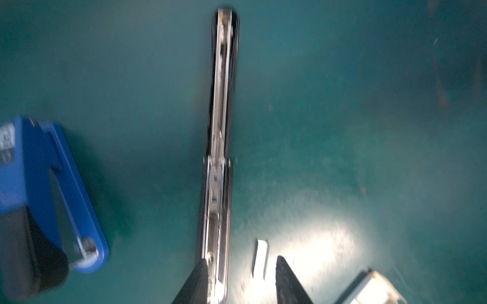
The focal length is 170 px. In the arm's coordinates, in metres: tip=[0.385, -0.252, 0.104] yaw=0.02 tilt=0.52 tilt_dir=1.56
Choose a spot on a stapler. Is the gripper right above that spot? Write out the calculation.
Stapler: pixel (39, 174)
Where the gripper would land: (237, 216)
Gap right in the picture: about -0.184 m
Gap up in the picture: about 0.045 m
Picture right, in the arm's axes = (cos(yaw), sin(yaw)) = (cos(0.02), sin(0.02)) = (1.000, 0.020)
Picture up, in the arm's axes = (-sin(yaw), cos(yaw)) = (-0.020, 1.000)
Move = gap right * picture right + gap up * picture up = -0.184 * (1.000, 0.020) + 0.045 * (-0.020, 1.000) = (-0.185, 0.041) m
Goal = tip + move = (0.385, -0.252) + (-0.185, 0.041) = (0.200, -0.211) m
Distance to move = sqrt((-0.185)^2 + 0.041^2) = 0.189 m
Lined up (within 0.02 m)? 0.189 >= 0.02, so no
